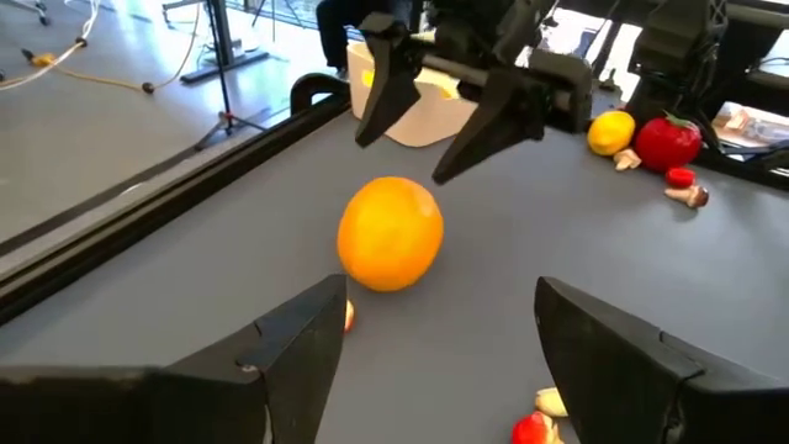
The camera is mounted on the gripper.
Q: Should the hand be moved left or right to match up with the orange fruit @ (390,234)?
A: Confirmed: left.
Q: Along the approach axis only, how far from the fingertips to the orange fruit @ (390,234)?
A: Approx. 14.3cm.
